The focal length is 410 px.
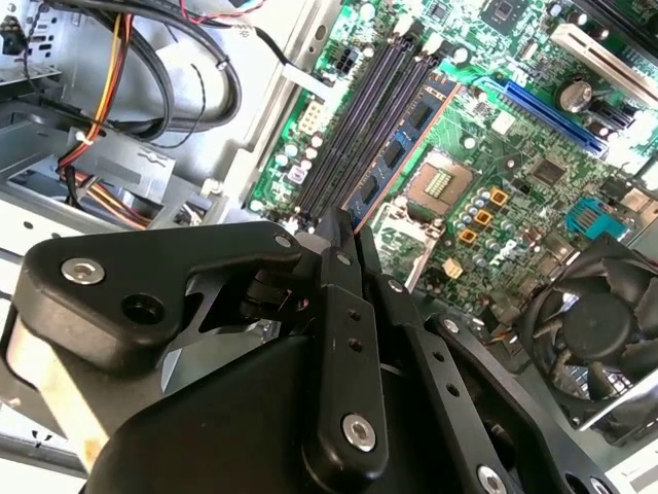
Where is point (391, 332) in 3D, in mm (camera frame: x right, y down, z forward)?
(16, 22, 102)

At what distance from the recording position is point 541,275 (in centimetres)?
34.3

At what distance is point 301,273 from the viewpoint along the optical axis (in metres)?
0.11

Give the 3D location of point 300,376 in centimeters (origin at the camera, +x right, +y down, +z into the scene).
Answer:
(-0.5, 2.5, 7.7)

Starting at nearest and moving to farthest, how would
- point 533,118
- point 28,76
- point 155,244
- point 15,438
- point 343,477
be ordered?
point 343,477
point 155,244
point 15,438
point 28,76
point 533,118

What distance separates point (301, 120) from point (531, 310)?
21.2 centimetres

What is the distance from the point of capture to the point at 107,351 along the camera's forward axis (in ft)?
0.21

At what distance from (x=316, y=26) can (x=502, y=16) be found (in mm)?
115

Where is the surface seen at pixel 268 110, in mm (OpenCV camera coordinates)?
(-41, -95, 285)

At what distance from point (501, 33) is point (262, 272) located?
0.24 metres

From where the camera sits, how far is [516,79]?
0.874 ft

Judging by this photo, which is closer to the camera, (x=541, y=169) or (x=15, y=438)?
(x=15, y=438)

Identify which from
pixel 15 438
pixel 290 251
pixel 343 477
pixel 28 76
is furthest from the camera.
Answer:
pixel 28 76

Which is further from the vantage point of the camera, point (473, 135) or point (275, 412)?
point (473, 135)

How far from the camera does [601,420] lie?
235 millimetres

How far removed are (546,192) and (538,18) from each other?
0.399 ft

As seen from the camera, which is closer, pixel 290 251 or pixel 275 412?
pixel 275 412

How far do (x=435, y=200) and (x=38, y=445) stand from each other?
0.940 feet

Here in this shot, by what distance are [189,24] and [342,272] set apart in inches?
8.26

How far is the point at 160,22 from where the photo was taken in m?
0.23

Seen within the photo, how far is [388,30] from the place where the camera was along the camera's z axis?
0.25m

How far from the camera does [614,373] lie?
22.6cm

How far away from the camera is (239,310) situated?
0.10 meters
